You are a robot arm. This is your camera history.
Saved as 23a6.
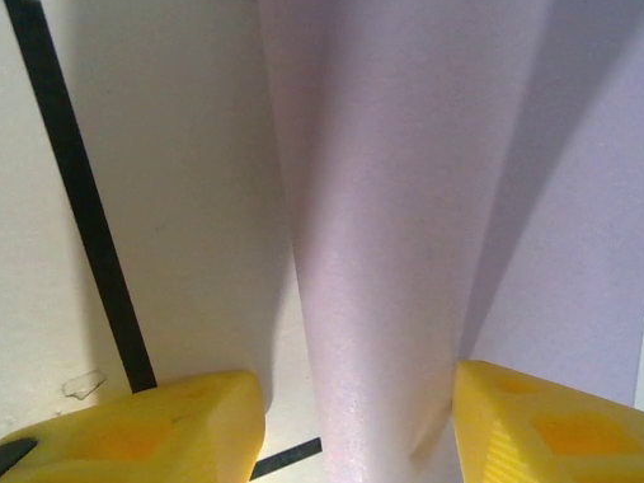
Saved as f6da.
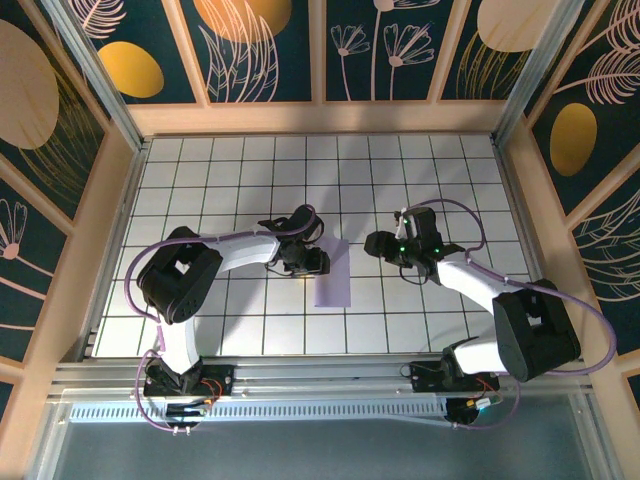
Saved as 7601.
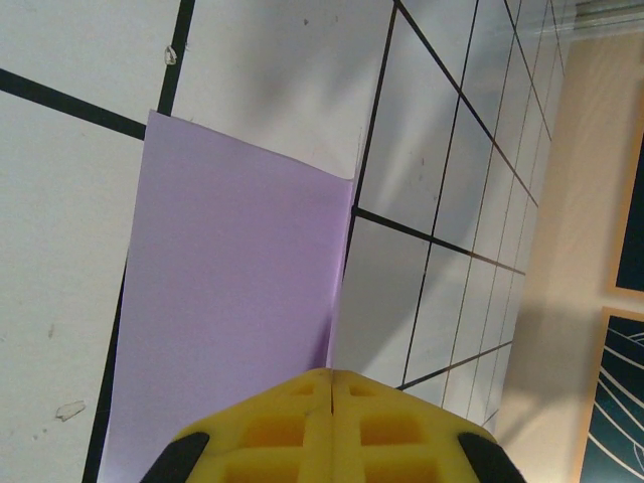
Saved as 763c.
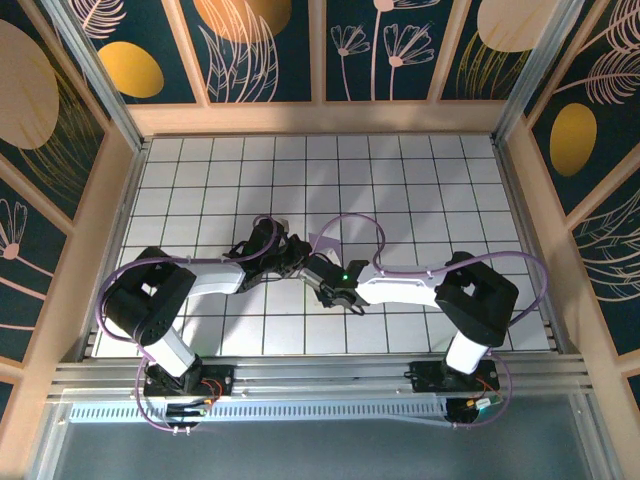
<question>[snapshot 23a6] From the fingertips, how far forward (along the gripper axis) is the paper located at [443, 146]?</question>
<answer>~1.6 centimetres</answer>
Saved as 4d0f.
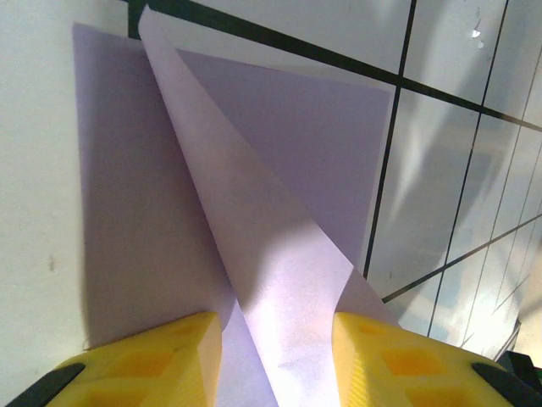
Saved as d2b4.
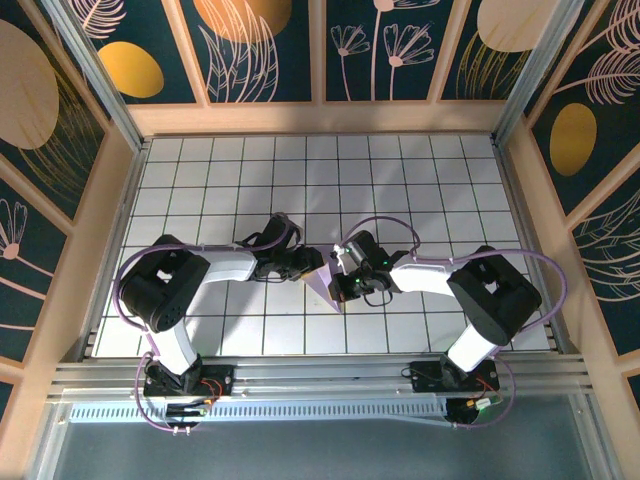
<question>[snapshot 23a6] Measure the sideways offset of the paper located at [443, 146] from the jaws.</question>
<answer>right: 1.7 centimetres</answer>
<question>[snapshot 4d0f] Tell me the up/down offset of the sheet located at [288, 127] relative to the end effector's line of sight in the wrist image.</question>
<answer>up: 5.0 centimetres</answer>
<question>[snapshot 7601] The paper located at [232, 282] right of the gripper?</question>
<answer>nope</answer>
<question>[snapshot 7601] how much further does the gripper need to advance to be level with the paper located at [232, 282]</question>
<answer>~4.2 centimetres</answer>
